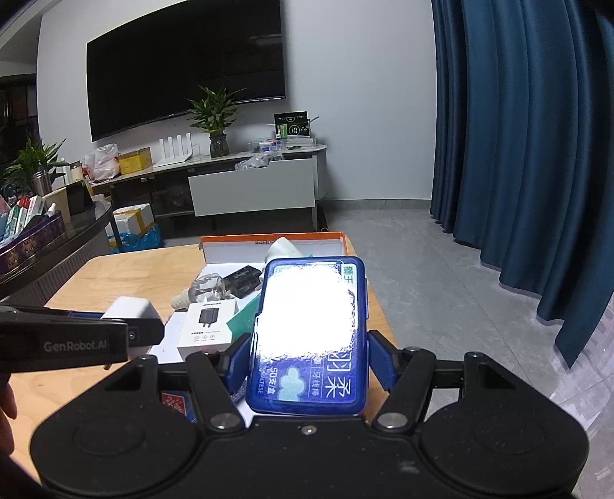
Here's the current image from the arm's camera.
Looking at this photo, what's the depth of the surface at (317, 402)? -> 11.2cm from the camera.
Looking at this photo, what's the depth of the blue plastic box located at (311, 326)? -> 13.1cm from the camera.
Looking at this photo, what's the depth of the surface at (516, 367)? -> 65.7cm from the camera.
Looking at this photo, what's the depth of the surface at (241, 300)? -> 37.3cm from the camera.
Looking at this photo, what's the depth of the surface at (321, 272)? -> 14.8cm from the camera.
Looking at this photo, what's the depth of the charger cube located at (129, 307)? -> 17.1cm from the camera.
